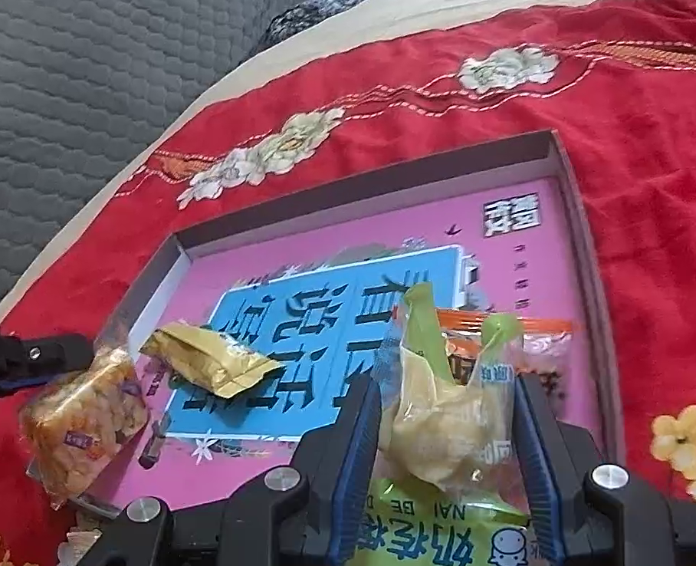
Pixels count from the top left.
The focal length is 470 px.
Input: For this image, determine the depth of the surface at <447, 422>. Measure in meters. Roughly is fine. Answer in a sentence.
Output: The camera is separated from the surface at <447, 422> by 0.10 m.
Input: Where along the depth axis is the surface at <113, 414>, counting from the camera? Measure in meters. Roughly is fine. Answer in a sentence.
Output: The surface at <113, 414> has a depth from the camera of 0.22 m.
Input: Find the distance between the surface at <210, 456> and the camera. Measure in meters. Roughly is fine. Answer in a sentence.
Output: The z-distance from the camera to the surface at <210, 456> is 0.21 m.
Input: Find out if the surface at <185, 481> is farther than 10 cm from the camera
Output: yes
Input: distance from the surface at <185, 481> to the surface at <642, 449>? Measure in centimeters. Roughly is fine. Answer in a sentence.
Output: The surface at <185, 481> and the surface at <642, 449> are 20 cm apart.
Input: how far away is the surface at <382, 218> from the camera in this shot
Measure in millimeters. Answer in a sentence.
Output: The z-distance from the camera to the surface at <382, 218> is 296 mm.
